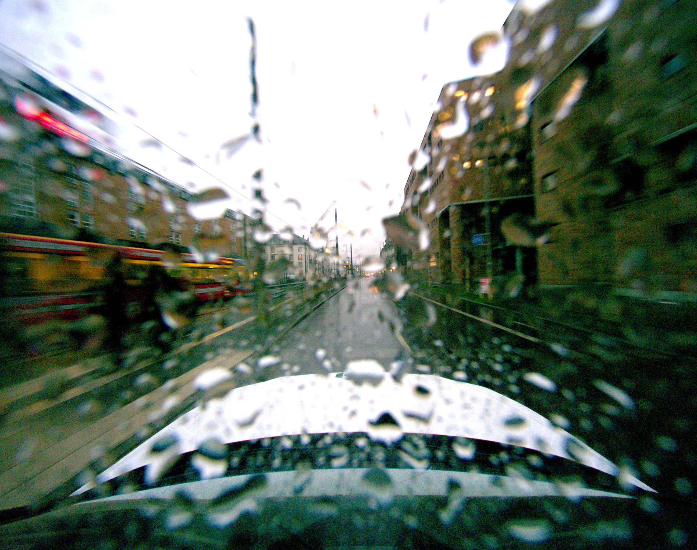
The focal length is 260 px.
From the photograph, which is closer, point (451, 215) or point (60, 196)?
point (60, 196)

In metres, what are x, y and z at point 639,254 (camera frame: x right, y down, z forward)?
(12.84, -0.81, 11.69)

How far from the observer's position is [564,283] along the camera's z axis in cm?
1617

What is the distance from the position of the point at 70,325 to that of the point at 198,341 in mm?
6158

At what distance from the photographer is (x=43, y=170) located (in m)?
2.57

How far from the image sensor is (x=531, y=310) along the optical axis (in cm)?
1072

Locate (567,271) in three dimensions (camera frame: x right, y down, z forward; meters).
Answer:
(13.13, -0.15, 16.00)

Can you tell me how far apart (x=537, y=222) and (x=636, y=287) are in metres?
7.80

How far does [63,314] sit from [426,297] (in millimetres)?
24131

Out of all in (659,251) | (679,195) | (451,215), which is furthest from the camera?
(451,215)

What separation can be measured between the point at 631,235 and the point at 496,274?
699 inches

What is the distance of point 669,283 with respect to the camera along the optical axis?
34.9 ft

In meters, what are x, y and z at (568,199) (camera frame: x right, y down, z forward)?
(13.08, -4.41, 15.85)

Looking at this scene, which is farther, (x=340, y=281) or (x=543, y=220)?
(x=340, y=281)

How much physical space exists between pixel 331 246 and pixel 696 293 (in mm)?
17942

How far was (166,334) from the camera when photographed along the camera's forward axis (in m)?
4.86

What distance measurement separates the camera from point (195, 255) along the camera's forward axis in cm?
1496

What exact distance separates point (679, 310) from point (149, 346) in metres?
17.3

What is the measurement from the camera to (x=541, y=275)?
18074 mm

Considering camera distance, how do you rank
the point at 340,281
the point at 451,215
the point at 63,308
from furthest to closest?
1. the point at 340,281
2. the point at 451,215
3. the point at 63,308

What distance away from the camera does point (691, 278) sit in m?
9.93

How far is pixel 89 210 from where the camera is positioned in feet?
111
